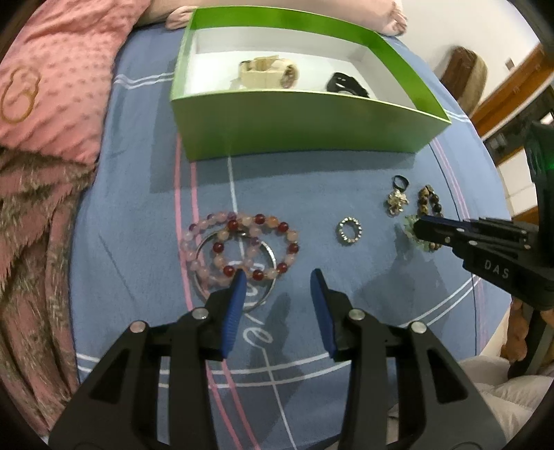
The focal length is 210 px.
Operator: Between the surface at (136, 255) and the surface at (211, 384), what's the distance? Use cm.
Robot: about 11.3cm
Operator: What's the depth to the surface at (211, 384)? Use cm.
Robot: about 11.8cm
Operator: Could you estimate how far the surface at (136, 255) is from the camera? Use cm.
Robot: about 13.6cm
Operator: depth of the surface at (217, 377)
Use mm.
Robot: about 121mm
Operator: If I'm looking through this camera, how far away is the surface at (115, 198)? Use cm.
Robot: about 14.3cm
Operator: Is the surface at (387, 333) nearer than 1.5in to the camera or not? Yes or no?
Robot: no
